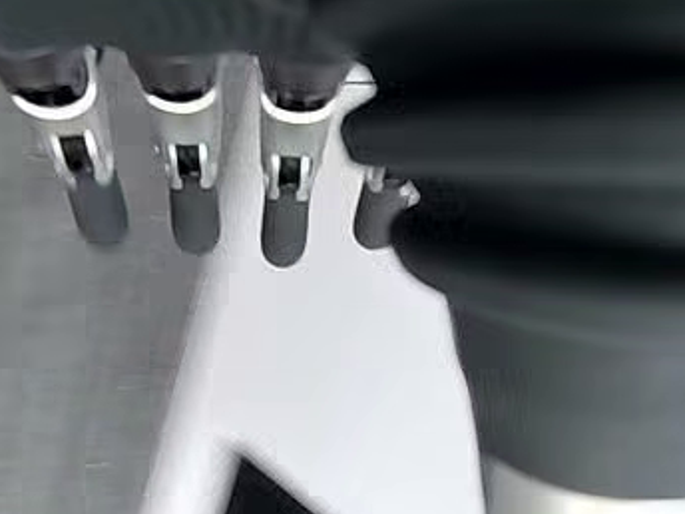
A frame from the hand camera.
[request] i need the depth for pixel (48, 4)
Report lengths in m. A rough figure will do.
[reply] ~0.08 metres
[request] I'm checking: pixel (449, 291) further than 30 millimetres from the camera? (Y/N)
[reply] Y
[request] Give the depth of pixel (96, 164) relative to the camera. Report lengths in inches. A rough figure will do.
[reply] ~6 inches
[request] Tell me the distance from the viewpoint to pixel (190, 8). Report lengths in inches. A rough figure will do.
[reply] ~3 inches
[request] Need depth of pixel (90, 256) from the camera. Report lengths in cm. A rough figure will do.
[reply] ~68 centimetres
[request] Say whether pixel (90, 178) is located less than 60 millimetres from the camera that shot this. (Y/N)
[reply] N
